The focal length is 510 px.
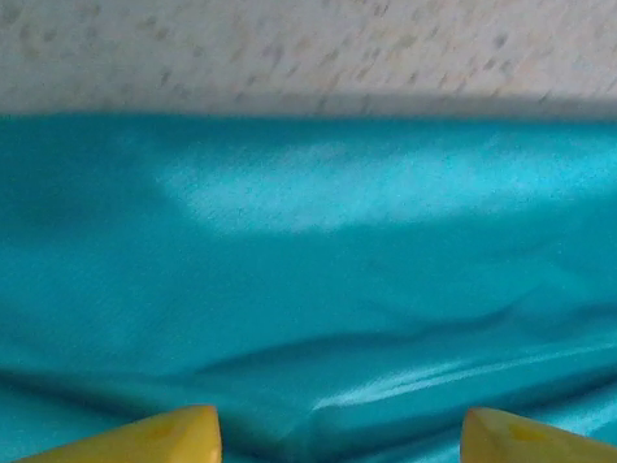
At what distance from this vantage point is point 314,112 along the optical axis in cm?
15.8

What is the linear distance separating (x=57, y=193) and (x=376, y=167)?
0.303 feet

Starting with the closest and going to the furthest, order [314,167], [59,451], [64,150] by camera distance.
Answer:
[59,451], [64,150], [314,167]

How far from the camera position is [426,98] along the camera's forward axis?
17.1 cm

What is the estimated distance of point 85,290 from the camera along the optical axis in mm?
140

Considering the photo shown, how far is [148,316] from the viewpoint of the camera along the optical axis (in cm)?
14.7

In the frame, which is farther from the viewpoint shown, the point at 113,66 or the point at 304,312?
the point at 304,312

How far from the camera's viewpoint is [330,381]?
0.167 m

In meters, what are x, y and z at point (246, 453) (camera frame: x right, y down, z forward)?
(-0.020, 0.070, 0.157)

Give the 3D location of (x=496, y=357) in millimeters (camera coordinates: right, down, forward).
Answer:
(73, 49, 192)

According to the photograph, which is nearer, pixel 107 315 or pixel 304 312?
pixel 107 315

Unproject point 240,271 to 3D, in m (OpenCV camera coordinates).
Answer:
(-0.020, 0.012, 0.154)

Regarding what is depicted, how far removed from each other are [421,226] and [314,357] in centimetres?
5.7

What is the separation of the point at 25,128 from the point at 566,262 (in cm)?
19.3

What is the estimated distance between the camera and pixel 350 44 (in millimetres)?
159

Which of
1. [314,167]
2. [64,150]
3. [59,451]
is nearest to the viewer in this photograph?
[59,451]

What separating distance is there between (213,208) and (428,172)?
0.073 metres

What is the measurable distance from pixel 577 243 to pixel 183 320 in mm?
156

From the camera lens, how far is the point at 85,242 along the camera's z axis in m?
0.137

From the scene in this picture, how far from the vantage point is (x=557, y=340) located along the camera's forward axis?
20.3cm

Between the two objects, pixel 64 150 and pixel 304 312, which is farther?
pixel 304 312

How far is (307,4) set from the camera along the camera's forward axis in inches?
6.02

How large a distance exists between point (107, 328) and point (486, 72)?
150 millimetres
